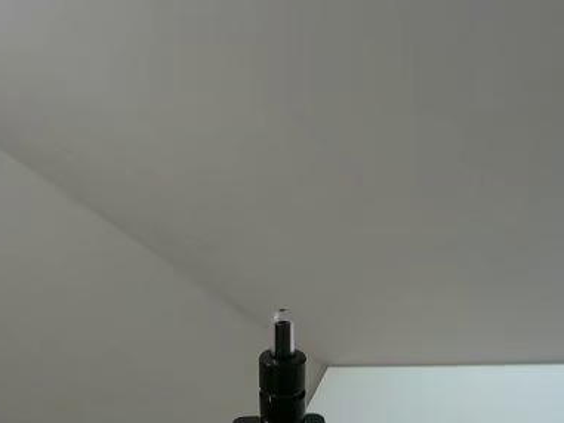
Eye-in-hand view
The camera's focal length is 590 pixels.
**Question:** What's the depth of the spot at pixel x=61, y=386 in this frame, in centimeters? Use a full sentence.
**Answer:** The spot at pixel x=61, y=386 appears at a camera distance of 77.7 cm.

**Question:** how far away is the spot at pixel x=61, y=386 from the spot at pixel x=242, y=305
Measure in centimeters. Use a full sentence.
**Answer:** The spot at pixel x=61, y=386 lies at a distance from the spot at pixel x=242, y=305 of about 27.9 cm.

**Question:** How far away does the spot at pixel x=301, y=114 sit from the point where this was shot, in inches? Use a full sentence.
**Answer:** The spot at pixel x=301, y=114 appears at a camera distance of 14.7 in.

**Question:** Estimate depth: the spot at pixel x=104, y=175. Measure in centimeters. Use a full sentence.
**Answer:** Along the camera's viewing axis, the spot at pixel x=104, y=175 is 67.8 cm out.

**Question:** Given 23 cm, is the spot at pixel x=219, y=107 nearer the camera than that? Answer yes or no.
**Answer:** No.

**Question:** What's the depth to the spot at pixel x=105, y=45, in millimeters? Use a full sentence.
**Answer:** From the lens, the spot at pixel x=105, y=45 is about 423 mm away.

